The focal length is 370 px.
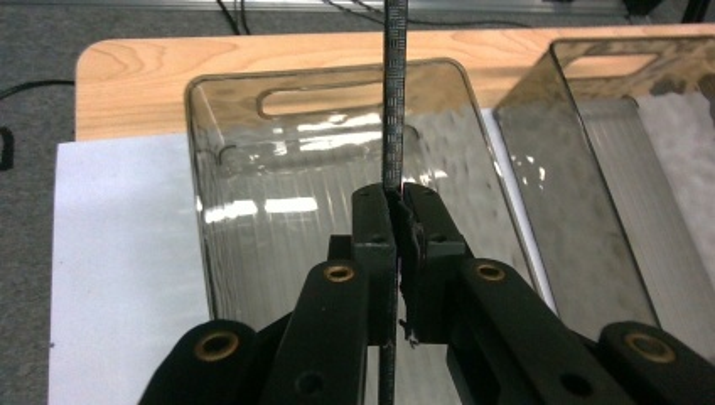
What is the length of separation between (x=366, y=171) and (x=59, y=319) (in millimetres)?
205

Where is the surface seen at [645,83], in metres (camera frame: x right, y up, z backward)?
(0.248, 0.104, -0.314)

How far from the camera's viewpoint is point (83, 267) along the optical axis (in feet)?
0.707

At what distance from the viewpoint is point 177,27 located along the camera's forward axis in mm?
968

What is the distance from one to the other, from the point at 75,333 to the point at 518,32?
43.4 cm

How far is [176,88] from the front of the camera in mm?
280

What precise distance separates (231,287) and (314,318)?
172 millimetres

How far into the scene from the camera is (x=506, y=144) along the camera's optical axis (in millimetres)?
291

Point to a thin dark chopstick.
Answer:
(393, 93)

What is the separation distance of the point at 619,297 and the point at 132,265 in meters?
0.288

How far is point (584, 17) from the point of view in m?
1.254

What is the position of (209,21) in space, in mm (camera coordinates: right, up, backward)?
(-403, 497, -992)

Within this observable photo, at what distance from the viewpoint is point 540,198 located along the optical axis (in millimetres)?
262

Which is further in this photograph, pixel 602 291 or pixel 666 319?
pixel 666 319

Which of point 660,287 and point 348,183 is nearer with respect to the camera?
point 348,183

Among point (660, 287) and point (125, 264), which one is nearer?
point (125, 264)

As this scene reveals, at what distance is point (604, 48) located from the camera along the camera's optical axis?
0.831ft

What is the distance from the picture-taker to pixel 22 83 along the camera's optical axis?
33.67 inches
